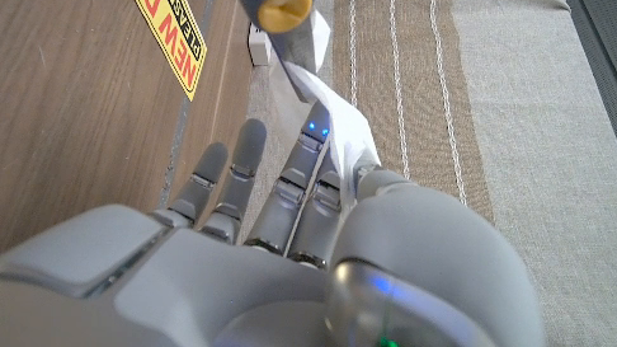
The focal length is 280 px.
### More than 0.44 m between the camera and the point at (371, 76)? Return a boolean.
True

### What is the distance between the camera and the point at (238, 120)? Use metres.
0.647

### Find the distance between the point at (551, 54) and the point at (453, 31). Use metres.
0.230

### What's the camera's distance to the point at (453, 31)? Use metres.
0.753

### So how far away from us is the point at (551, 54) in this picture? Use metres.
0.710

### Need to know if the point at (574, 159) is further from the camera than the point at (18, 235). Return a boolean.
True

